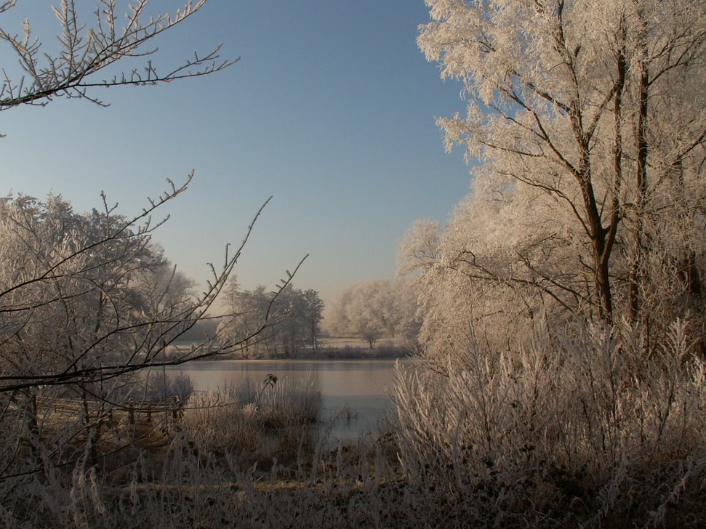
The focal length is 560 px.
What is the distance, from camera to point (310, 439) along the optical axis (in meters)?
11.9

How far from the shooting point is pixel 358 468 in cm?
405

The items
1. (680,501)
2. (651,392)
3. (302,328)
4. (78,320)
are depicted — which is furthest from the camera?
(302,328)

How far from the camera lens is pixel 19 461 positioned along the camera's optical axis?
4.12 meters

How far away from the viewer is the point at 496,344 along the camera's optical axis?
12.6 metres

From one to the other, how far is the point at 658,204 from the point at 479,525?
7.68 meters

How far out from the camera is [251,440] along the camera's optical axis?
10982mm

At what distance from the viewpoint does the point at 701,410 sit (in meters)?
5.28

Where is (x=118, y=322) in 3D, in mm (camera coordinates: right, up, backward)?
(-1112, -277, -2658)

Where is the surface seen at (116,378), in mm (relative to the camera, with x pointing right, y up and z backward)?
(-1814, -880, -4310)

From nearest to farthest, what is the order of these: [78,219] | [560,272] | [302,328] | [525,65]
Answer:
[525,65] → [560,272] → [78,219] → [302,328]

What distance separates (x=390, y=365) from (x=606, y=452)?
27875 millimetres

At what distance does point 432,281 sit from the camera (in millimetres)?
11265

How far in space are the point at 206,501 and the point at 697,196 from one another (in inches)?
374

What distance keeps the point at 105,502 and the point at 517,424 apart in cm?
348

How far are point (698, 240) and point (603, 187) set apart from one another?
6.75ft

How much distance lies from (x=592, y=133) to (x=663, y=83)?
7.17ft

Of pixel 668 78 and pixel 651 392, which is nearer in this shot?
pixel 651 392

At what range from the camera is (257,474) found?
8259 millimetres

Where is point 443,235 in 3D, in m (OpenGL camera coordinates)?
(2.25, 0.71, -13.93)

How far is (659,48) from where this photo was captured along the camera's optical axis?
939 centimetres

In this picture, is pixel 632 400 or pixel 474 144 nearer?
pixel 632 400

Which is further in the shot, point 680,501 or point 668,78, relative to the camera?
point 668,78
